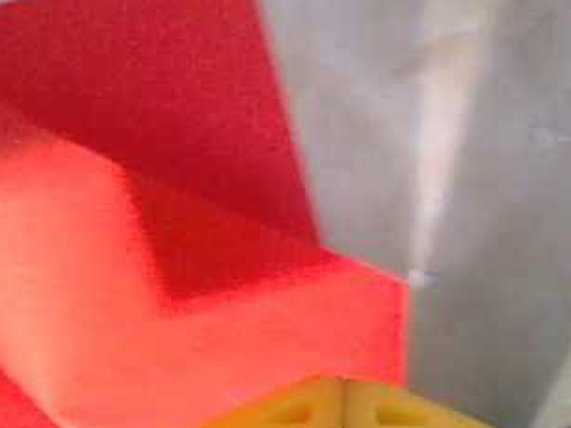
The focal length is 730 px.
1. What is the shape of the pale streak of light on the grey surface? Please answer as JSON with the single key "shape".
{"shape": "tapering strip"}
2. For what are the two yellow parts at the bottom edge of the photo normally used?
Gripping objects
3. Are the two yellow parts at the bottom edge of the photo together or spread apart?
Together
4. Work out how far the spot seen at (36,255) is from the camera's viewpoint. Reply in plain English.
Around 10.4 cm.
